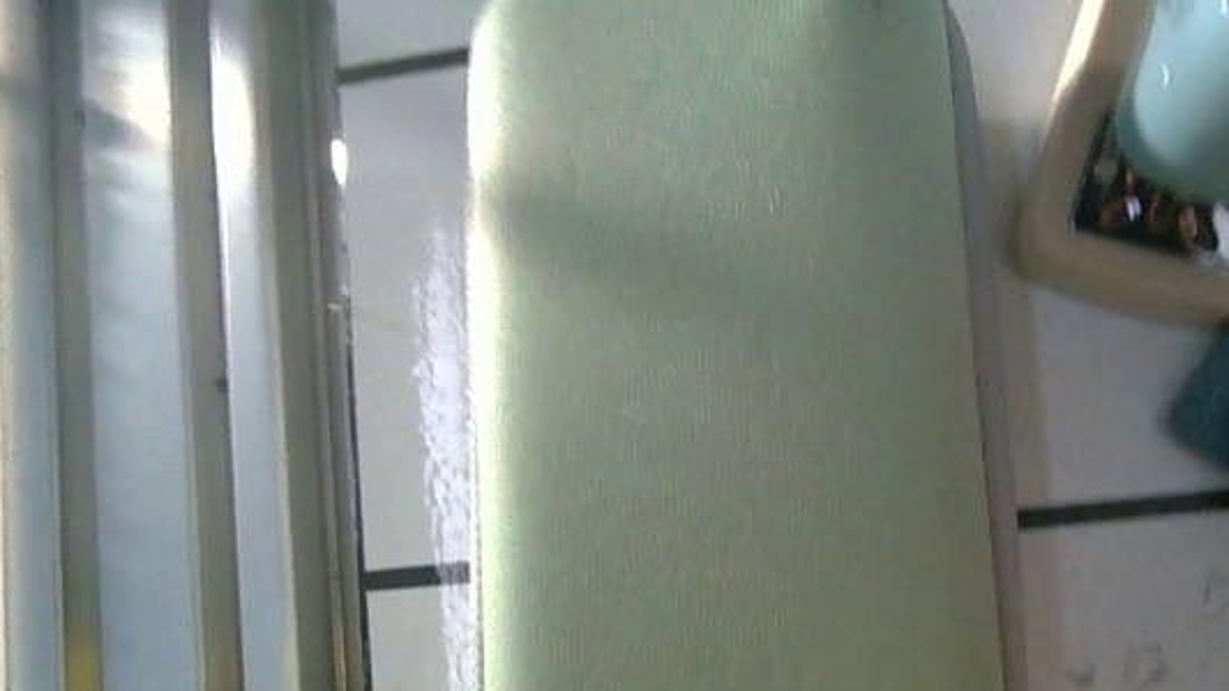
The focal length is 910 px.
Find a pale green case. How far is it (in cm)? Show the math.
Location: (729, 397)
Edges: (479, 469), (984, 451)
Span in pixels = √((984 − 479)² + (469 − 451)²) = 505 px
Real span ≈ 6.5 cm
Distance = focal length × real span / span in pixels = 910 × 6.5 / 505 = 11.7 cm
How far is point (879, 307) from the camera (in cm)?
11.5
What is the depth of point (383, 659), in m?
0.168
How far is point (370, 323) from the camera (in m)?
0.175
